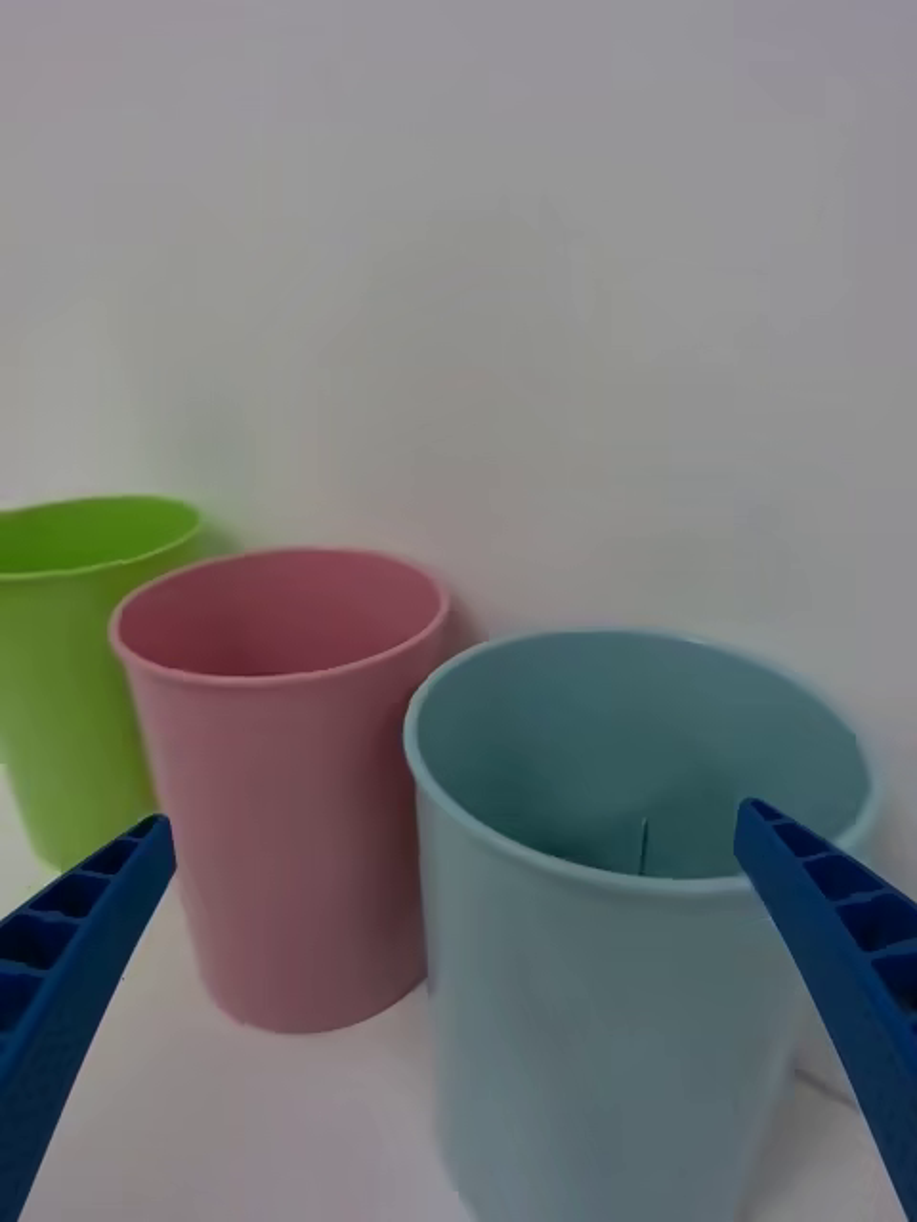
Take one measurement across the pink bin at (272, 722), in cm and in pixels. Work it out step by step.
True size ≈ 26.3 cm
Edge pixels: (252, 1022), (284, 550)
Size in the image = √((284 − 252)² + (1022 − 550)²) = 473 px
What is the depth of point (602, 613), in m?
0.369
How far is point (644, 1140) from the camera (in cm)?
25.7
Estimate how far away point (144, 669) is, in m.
0.319
